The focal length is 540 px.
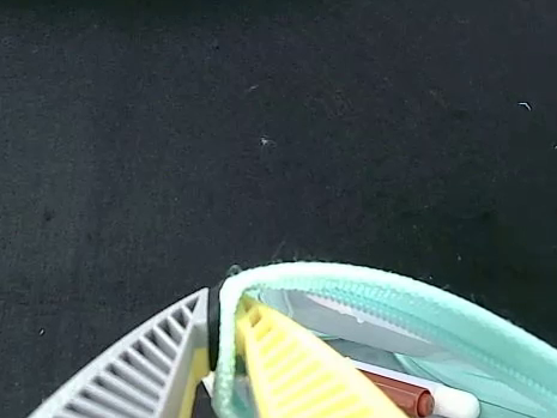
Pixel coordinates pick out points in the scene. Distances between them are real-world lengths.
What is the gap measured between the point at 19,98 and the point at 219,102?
0.12 meters

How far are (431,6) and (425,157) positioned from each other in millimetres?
100

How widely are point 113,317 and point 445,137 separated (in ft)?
0.69

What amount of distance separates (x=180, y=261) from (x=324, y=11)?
17.8 cm

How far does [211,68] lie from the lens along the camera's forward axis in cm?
32.7

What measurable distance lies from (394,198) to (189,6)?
170 mm

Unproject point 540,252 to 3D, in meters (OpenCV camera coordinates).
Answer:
(0.143, 0.024, 0.307)

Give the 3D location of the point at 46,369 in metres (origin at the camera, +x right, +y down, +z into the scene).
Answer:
(-0.120, 0.083, 0.274)

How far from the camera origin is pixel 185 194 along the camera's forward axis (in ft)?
0.99

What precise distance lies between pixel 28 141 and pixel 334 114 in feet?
0.58

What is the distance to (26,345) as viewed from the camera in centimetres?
27.7

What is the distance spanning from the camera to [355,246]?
30.1 centimetres

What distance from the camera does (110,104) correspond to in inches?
12.42

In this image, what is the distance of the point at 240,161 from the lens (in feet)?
1.02

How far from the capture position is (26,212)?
29.5 cm

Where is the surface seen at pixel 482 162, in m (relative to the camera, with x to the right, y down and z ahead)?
(0.115, -0.026, 0.319)

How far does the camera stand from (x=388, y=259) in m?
0.30

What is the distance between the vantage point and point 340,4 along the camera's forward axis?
343 millimetres
